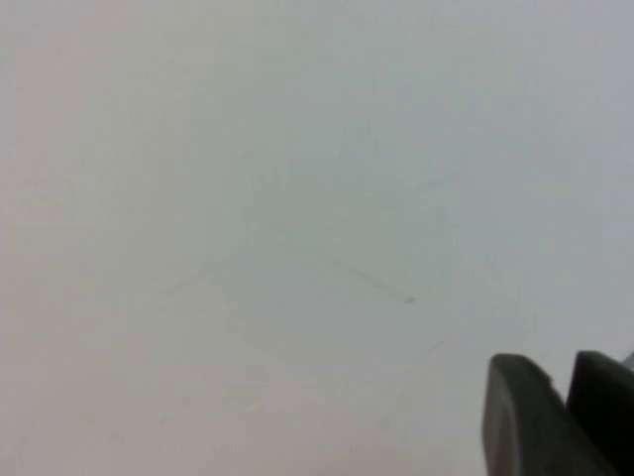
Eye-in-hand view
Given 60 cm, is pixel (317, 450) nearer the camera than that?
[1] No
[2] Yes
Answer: [2] Yes
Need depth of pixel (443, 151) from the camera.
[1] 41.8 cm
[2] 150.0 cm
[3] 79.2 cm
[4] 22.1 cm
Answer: [1] 41.8 cm
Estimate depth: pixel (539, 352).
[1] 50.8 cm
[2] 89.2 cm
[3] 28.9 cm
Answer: [1] 50.8 cm
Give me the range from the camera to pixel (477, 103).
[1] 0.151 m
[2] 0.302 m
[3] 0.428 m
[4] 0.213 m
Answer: [3] 0.428 m
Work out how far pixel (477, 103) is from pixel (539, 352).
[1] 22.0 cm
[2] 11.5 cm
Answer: [1] 22.0 cm
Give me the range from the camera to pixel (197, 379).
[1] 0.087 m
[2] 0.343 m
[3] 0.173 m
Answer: [2] 0.343 m
